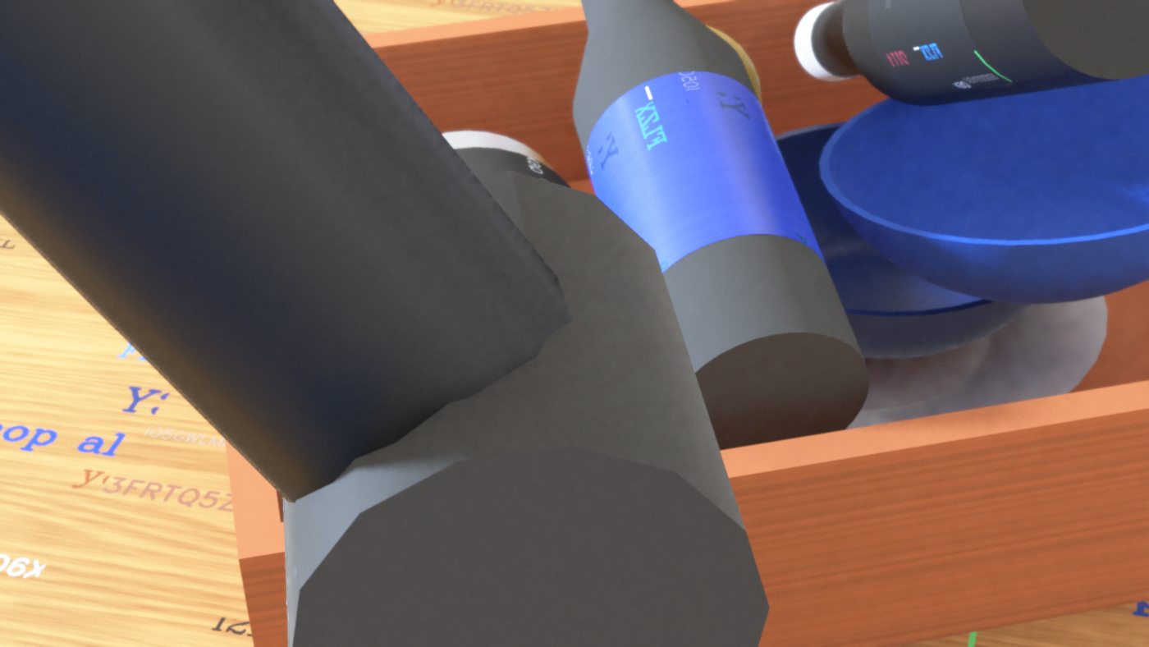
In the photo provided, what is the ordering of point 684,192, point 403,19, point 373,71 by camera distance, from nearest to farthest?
1. point 373,71
2. point 684,192
3. point 403,19

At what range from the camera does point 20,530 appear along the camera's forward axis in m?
0.675

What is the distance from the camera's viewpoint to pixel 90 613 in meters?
0.640

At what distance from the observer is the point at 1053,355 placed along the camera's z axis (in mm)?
705

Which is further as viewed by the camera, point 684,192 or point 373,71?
point 684,192

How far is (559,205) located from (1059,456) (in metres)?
0.242

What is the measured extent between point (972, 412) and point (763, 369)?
0.061 m

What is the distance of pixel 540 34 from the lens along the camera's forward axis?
800 mm

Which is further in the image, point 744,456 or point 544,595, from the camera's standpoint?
point 744,456

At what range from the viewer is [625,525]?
34.0 centimetres

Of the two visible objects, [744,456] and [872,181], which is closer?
[744,456]

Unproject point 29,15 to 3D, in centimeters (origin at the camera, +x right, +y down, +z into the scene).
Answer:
(-7.7, -4.4, 29.0)

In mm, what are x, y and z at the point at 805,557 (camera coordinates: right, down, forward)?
(66, 67, 586)

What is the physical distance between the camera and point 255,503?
56.3cm

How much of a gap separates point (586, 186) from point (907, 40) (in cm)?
20.7

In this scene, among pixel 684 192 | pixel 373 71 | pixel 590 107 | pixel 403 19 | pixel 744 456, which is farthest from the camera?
pixel 403 19

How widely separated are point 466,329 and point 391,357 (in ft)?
0.047

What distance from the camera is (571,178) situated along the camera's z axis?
83.9 cm

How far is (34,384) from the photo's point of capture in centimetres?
74.3

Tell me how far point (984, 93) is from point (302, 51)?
37.9cm

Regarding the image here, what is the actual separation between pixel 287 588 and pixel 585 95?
0.335 metres

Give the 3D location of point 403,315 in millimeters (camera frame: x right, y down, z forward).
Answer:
(-28, -1, 331)

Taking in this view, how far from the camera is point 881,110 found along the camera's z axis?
726 millimetres
